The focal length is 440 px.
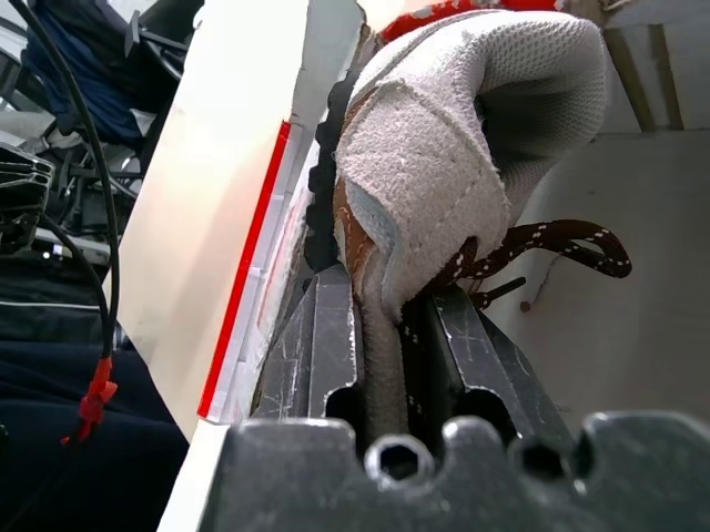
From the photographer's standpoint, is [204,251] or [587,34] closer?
[587,34]

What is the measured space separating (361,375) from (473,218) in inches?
1.24

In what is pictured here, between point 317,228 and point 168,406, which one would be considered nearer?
point 317,228

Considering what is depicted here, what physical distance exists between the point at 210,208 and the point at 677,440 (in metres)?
0.395

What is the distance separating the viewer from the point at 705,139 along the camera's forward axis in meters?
0.136

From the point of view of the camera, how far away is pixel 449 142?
0.069 meters

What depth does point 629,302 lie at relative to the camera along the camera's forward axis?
0.458ft

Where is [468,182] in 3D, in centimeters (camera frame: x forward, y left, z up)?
(7.1, -1.9, 1.4)

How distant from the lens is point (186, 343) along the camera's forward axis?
0.372 meters

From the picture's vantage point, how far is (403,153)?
0.227ft

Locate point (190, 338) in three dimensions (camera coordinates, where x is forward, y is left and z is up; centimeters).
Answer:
(37.0, 13.4, -6.2)

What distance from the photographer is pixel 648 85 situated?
0.471 feet

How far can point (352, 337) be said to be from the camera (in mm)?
66

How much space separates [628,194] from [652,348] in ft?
0.169

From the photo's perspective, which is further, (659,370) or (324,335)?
(659,370)

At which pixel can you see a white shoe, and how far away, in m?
[444, 167], 0.069 m

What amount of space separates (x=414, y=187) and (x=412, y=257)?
11 millimetres

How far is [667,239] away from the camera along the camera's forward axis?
136mm
